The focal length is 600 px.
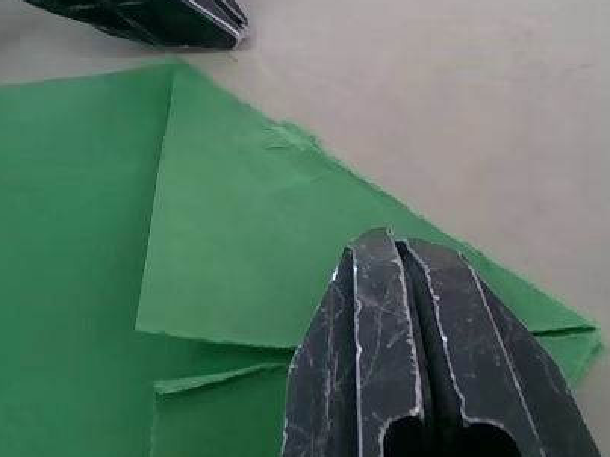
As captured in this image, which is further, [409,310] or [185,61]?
[185,61]

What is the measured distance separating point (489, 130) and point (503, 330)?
0.069 meters

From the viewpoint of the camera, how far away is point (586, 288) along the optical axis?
4.03 inches

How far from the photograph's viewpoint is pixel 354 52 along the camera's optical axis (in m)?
0.143

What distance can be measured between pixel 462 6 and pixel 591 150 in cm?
5.5

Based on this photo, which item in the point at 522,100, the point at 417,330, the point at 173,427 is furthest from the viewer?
the point at 522,100

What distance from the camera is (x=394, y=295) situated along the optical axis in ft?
0.235

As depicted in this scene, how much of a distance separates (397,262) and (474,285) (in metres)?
0.011

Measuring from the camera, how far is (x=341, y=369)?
65 mm

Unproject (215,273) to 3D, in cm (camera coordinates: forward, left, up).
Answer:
(10.8, 1.6, -0.8)

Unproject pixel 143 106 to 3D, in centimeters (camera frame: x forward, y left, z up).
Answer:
(14.0, 3.8, 2.9)

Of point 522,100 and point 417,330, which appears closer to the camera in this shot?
point 417,330

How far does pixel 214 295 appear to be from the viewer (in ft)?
0.344

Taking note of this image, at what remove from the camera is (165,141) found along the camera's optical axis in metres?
0.133

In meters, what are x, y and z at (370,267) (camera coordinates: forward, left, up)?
(0.078, -0.009, -0.005)

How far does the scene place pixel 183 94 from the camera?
141 mm

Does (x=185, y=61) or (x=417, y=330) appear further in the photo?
(x=185, y=61)

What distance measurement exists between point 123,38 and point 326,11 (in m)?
0.051

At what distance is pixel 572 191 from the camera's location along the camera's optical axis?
0.115 meters

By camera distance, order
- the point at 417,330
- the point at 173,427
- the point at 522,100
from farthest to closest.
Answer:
the point at 522,100 → the point at 173,427 → the point at 417,330

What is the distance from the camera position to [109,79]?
0.145m

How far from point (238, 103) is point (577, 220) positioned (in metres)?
0.078

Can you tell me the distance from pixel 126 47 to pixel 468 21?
87 mm
